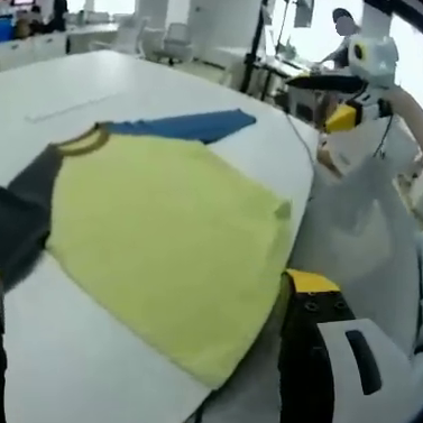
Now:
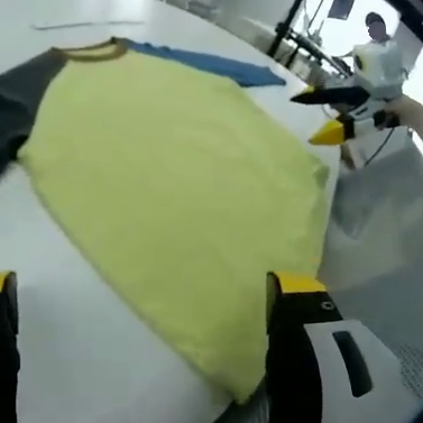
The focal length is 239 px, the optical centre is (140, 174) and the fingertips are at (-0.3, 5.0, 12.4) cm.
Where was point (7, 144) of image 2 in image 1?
[36, 239]
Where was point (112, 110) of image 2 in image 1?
[105, 199]
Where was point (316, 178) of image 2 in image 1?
[277, 215]
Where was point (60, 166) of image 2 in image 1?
[76, 250]
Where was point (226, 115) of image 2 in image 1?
[195, 180]
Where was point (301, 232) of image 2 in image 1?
[264, 265]
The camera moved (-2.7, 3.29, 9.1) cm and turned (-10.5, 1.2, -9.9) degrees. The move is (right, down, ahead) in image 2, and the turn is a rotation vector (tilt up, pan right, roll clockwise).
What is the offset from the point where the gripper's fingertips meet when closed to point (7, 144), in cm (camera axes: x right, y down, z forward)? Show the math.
Match in image 1: (36, 239)
Lens distortion: too large to triangulate
Estimated depth ≈ 17.6 cm
Right of the camera ≈ -11.1 cm
Down from the camera ≈ -2.5 cm
Offset = (right, down, depth) - fingertips = (-11.1, -2.5, 17.6) - (-0.3, 5.0, 12.4) = (-10.8, -7.5, 5.2) cm
Would closing now pinch that exact spot? no
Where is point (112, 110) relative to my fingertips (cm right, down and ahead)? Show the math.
Match in image 1: (105, 199)
Lens distortion: too large to triangulate
Estimated depth ≈ 24.5 cm
Right of the camera = (x - centre x) · depth / focal length = (112 - 140) · 24.5 / 239 = -2.9 cm
Down from the camera = (y - centre y) · depth / focal length = (110 - 174) · 24.5 / 239 = -6.6 cm
Offset = (right, down, depth) - fingertips = (-2.9, -6.6, 24.5) - (-0.3, 5.0, 12.4) = (-2.6, -11.6, 12.1) cm
Would closing now pinch that exact spot? no
